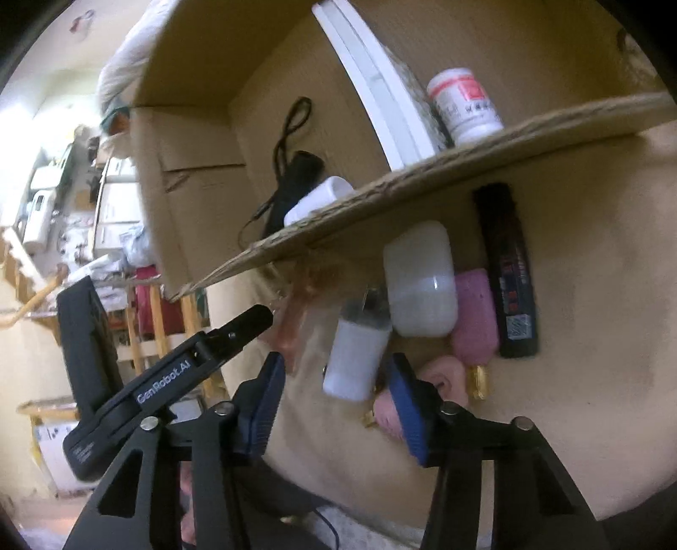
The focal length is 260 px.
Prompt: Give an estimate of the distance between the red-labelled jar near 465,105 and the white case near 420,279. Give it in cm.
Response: around 8.1cm

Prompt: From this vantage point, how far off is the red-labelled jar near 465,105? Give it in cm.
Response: around 7.7cm

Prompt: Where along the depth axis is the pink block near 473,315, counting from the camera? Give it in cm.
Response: around 10.6cm

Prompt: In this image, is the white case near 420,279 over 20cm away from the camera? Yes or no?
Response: no

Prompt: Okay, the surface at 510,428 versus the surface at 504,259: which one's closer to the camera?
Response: the surface at 510,428

